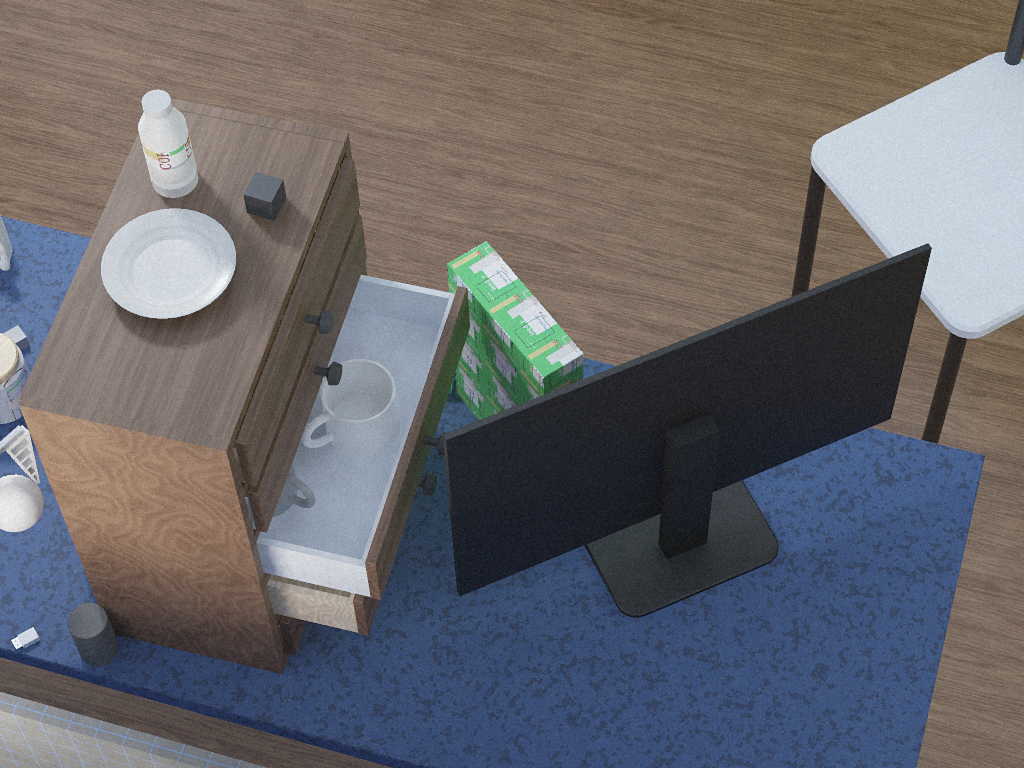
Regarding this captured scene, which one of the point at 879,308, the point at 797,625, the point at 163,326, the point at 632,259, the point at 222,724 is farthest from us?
the point at 632,259

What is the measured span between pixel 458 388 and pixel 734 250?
1278mm

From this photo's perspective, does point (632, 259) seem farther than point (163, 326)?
Yes

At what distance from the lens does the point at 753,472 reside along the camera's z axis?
8.789 feet

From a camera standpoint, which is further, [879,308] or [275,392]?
[879,308]

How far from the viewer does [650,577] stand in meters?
2.69

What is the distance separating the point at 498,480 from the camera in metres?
2.42

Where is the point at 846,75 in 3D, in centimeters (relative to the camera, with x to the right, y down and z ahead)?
(64.4, -59.4, 421.4)

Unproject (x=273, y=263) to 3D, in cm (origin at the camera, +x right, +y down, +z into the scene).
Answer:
(-25.3, -12.8, 232.4)

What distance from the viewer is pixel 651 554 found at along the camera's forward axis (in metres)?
2.71

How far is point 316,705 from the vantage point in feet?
8.61

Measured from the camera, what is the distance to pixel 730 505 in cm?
274.7

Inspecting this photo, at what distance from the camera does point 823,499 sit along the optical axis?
2.76 meters

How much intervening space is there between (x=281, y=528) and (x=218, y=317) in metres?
0.32

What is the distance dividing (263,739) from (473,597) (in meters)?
0.93

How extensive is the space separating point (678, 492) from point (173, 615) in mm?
613

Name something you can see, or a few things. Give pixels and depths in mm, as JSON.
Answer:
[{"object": "cube", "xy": [264, 196], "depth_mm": 2331}, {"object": "mug", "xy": [358, 410], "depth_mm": 2578}]

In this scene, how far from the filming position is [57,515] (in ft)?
9.09
